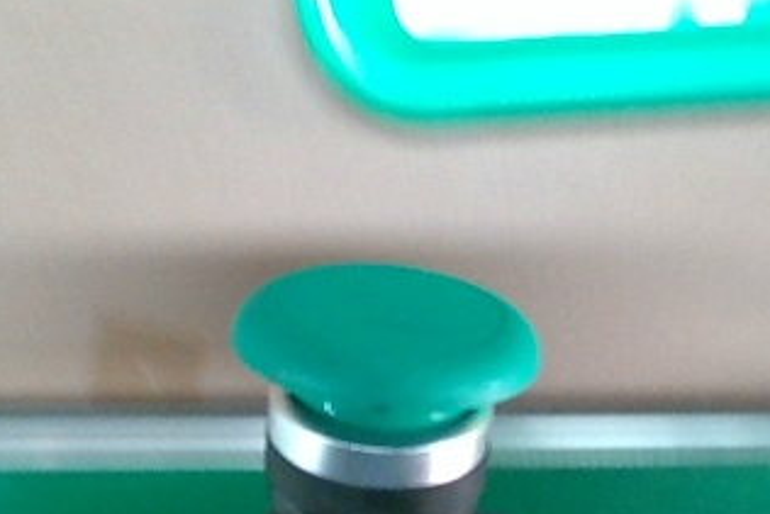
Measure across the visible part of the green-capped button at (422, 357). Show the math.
Real size ≈ 4.0 cm
Endpoints: (235, 342), (537, 367)
Size in the image = sqrt((537 - 235)^2 + (367 - 342)^2) = 303 px
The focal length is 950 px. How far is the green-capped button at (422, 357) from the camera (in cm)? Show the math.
Depth = focal length * real size / size in the image = 950 * 4.0 / 303 = 12.5 cm
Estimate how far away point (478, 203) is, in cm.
24.1
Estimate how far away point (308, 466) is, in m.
0.12
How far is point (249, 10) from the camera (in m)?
0.23
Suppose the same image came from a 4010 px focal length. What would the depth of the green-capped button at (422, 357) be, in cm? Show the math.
Depth = focal length * real size / size in the image = 4010 * 4.0 / 303 = 52.9 cm
